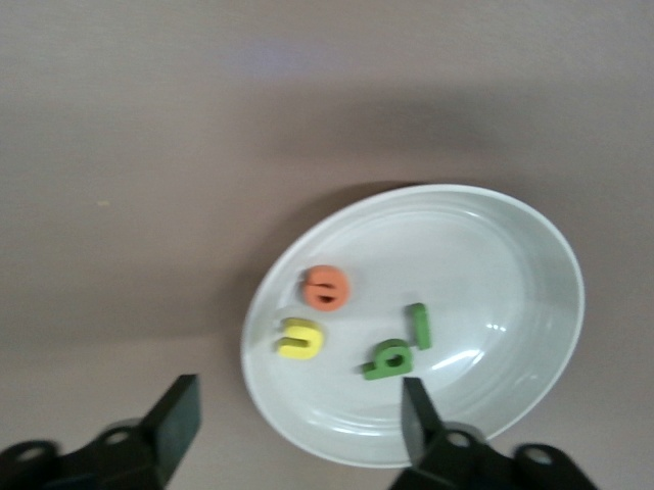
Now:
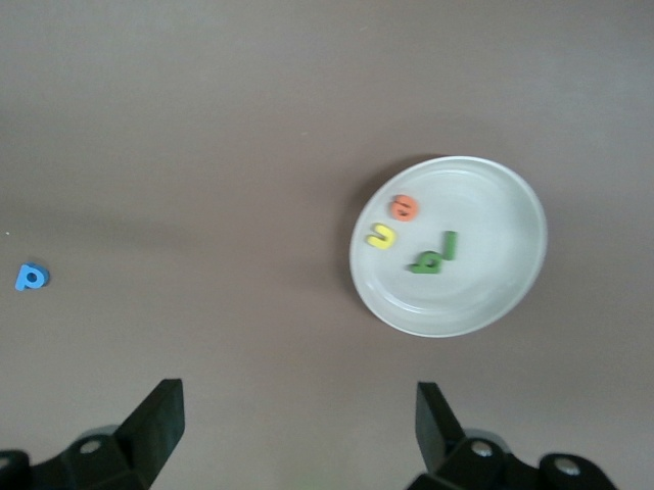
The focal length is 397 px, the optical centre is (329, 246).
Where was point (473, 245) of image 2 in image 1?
[462, 317]
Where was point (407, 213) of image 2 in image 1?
[333, 298]
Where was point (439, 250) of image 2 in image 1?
[405, 335]
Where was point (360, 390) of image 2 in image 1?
out of view
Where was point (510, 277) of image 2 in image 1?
[531, 355]
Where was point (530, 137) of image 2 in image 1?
[538, 119]
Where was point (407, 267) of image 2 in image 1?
[358, 370]
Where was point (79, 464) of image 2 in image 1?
on the gripper
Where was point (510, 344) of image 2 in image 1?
[542, 433]
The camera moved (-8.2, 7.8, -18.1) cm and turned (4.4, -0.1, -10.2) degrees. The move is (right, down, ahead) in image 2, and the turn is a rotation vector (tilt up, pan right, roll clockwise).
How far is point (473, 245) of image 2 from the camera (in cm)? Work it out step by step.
Same point in image 1: (462, 317)
Lens distortion: small
Corrected for the turn = (462, 317) rotated by (-4.4, 0.1, 10.2) degrees = (448, 372)
Shift in y = 372 - 245 = 127 px
Pixels from centre = 372 - 246 = 126 px
Depth = (focal length * move down - pixels from centre * move ahead) / shift = (397 * 7.8 - 126 * (-18.1)) / 127 = (3096.6 - (-2280.6)) / 127 = 5377.2 / 127 = 42.3 cm
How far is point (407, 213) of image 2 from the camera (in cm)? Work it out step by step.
Same point in image 1: (333, 298)
Lens distortion: small
Corrected for the turn = (333, 298) rotated by (-4.4, 0.1, 10.2) degrees = (322, 329)
Shift in y = 329 - 213 = 116 px
Pixels from centre = 329 - 246 = 83 px
Depth = (focal length * move down - pixels from centre * move ahead) / shift = (397 * 7.8 - 83 * (-18.1)) / 116 = (3096.6 - (-1502.3)) / 116 = 4598.9 / 116 = 39.6 cm
